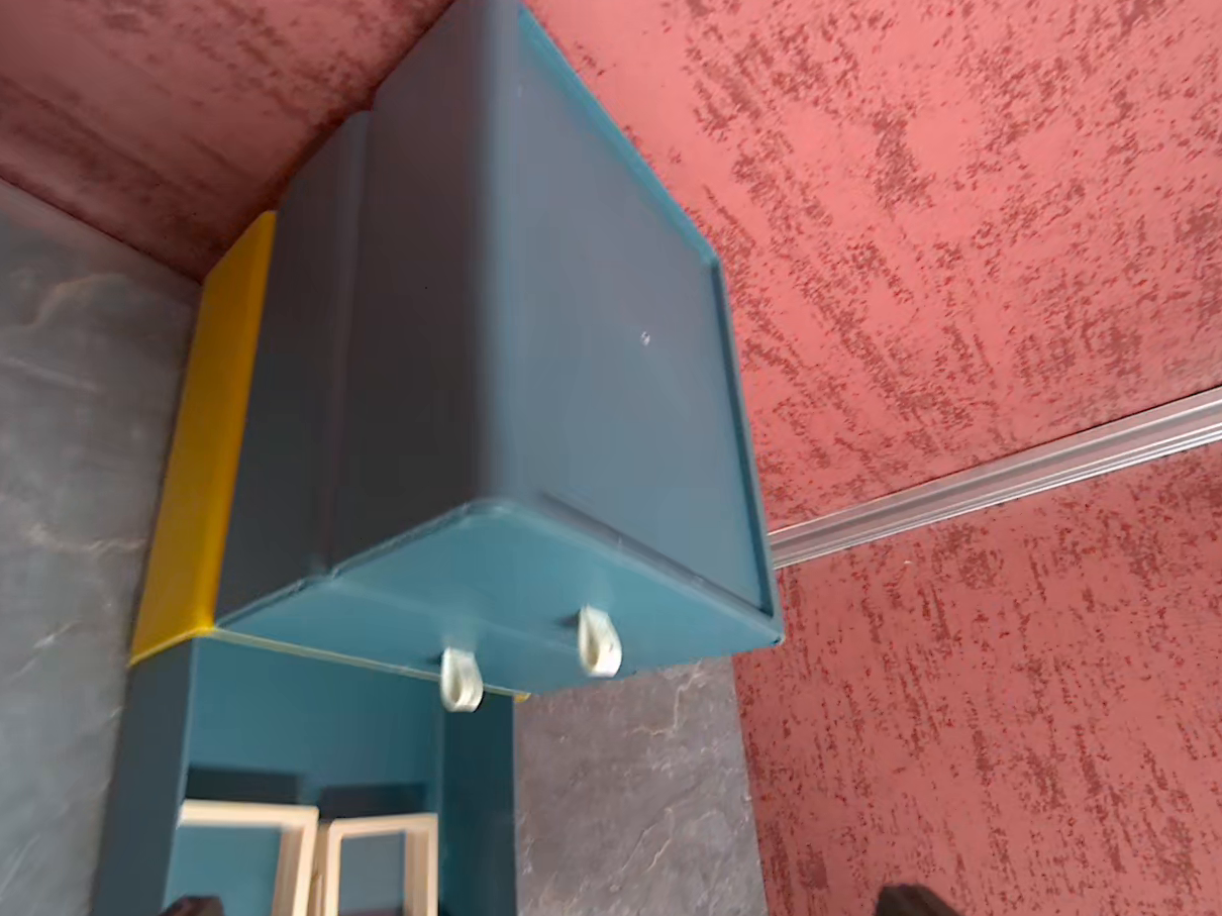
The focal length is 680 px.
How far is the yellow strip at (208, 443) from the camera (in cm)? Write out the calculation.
True size ≈ 19.7 cm
Edges: (170, 644), (252, 223)
Apparent size = √((252 − 170)² + (644 − 223)²) = 429 px
Depth = focal length × true size / apparent size = 680 × 19.7 / 429 = 31.2 cm
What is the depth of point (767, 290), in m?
0.440
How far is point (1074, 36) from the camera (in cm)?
30.1
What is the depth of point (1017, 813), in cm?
64.2
